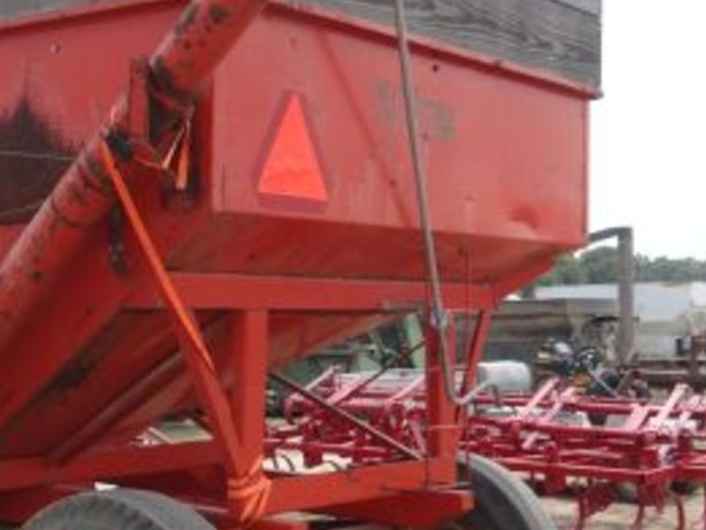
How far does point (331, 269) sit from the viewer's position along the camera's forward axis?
4.27 m

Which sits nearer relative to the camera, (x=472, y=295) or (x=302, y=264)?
(x=302, y=264)

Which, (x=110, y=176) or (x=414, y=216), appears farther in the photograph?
(x=414, y=216)

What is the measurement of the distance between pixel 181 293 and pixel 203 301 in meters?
0.09

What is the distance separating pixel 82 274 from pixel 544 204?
1.82m

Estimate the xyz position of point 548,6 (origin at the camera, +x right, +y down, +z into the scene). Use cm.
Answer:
(67, -90, 490)

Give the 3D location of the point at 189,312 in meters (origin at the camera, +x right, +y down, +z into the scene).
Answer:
(-0.45, 0.13, 3.73)

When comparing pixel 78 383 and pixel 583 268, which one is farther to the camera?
pixel 583 268

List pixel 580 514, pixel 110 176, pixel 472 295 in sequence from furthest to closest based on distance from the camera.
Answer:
pixel 580 514 > pixel 472 295 > pixel 110 176

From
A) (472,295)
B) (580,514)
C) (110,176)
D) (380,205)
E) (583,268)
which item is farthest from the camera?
(583,268)

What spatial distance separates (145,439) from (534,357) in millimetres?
15022

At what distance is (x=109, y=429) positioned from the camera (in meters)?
4.70

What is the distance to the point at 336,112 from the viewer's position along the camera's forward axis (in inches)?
157

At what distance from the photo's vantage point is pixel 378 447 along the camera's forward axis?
6.22 m

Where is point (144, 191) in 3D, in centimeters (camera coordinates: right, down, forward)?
(-56, -20, 363)

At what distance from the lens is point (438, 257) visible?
461cm

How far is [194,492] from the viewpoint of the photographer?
16.5 ft

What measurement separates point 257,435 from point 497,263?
4.73 ft

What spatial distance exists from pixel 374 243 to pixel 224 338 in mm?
551

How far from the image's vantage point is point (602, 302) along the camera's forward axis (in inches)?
1148

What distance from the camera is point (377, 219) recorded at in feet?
13.6

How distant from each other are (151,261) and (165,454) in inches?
61.4

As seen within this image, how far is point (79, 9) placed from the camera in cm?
385
